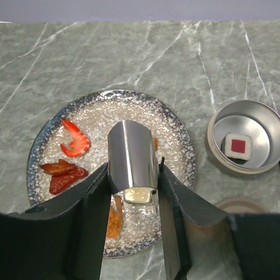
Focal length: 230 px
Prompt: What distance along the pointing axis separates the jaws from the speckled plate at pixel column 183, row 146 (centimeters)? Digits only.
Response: 15.2

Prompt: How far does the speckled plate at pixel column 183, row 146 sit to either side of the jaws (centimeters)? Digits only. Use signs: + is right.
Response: 6.8

